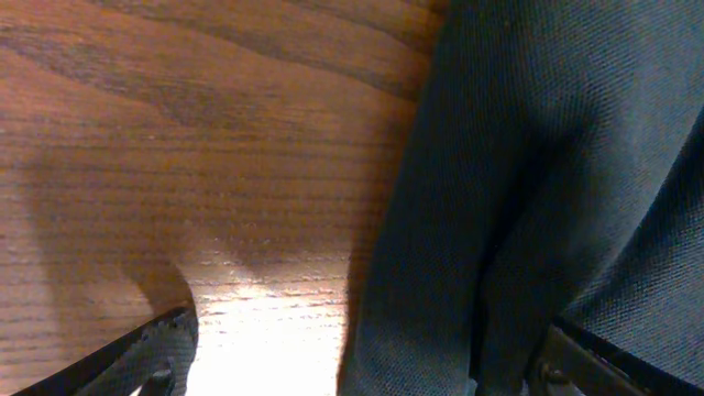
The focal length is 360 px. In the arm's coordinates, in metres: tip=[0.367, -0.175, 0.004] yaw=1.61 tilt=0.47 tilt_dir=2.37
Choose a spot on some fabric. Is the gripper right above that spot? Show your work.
Fabric: pixel (543, 226)
Where the gripper would land: (332, 299)
Gap right in the picture ≈ 0.053 m
Gap up in the picture ≈ 0.025 m
Picture right, in the arm's axes = (cos(yaw), sin(yaw)) = (cos(1.61), sin(1.61)) = (-0.039, 0.999)
Picture up, in the arm's axes = (-sin(yaw), cos(yaw)) = (-0.999, -0.039)
Move = gap right × picture right + gap up × picture up = 0.053 × (-0.039, 0.999) + 0.025 × (-0.999, -0.039) = (-0.027, 0.052) m
New position = tip + move = (0.367, -0.175) + (-0.027, 0.052) = (0.340, -0.123) m
Distance to move = √((-0.027)² + 0.052²) = 0.059 m
Lined up (within 0.02 m)? 0.059 ≥ 0.02, so no
